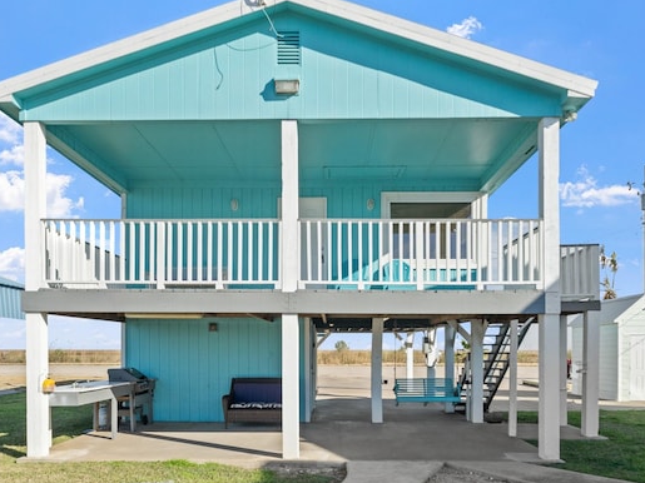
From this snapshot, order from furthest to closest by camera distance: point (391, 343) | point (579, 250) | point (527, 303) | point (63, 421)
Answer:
point (391, 343) → point (63, 421) → point (579, 250) → point (527, 303)

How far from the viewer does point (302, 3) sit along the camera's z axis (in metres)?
8.47

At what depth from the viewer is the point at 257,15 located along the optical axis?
28.2ft

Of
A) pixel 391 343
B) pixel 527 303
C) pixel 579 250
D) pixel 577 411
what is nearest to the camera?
pixel 527 303

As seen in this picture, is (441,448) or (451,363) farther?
(451,363)

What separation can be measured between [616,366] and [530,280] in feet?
37.8

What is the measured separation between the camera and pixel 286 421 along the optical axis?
822 cm

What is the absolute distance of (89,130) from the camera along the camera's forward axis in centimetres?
950

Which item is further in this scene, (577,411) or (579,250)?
(577,411)

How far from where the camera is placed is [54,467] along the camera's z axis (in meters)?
7.85

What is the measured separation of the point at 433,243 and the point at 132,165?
20.2ft

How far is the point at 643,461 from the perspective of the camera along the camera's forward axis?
8450 millimetres

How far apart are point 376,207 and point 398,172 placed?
0.91 meters

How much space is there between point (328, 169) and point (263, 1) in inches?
154

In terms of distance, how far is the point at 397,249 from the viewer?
12.2m

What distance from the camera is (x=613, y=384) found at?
59.5 ft

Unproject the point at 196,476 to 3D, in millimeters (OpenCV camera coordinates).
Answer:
(-1551, 2879, 7297)

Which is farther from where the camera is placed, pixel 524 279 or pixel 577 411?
pixel 577 411

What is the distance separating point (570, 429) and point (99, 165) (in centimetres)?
1004

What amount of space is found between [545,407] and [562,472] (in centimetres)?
101

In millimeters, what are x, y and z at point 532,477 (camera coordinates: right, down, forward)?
(2532, 2842, 7203)

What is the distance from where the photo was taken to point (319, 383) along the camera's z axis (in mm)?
21619

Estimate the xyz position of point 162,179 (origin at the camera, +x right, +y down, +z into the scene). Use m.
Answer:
(-3.31, -1.28, 12.33)
